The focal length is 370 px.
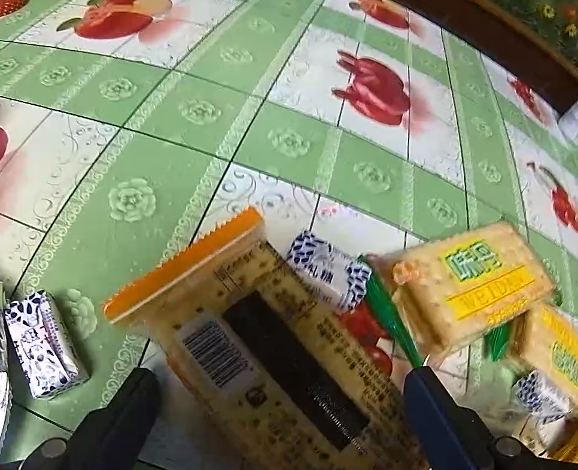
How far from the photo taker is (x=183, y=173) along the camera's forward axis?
16.4 centimetres

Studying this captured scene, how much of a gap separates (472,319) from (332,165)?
0.105 meters

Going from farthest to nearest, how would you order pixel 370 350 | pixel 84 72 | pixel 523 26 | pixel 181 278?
1. pixel 523 26
2. pixel 84 72
3. pixel 370 350
4. pixel 181 278

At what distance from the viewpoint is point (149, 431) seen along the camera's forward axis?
0.096 m

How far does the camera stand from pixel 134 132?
169 mm

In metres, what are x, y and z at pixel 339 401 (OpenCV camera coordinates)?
(0.016, 0.053, 0.109)

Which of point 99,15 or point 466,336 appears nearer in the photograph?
point 466,336

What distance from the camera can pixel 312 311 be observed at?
0.123 metres

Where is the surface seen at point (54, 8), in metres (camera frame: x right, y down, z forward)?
(-0.192, -0.197, 0.219)

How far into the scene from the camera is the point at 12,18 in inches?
7.99

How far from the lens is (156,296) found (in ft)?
0.375

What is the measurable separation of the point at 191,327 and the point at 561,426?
21.5 cm

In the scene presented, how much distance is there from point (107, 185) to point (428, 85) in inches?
10.46

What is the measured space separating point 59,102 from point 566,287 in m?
0.350

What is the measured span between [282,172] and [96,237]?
0.092 metres

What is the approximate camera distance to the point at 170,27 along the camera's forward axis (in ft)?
0.751

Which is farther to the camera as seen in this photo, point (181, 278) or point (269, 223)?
point (269, 223)

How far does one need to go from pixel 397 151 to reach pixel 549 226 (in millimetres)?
148

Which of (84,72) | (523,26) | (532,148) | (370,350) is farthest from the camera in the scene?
(523,26)

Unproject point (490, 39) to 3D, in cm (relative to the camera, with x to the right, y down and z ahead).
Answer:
(61.5, -61.6, 89.9)

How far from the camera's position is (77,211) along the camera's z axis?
0.139m

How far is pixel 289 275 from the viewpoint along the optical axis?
0.128 metres

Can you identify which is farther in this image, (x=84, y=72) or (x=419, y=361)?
(x=84, y=72)
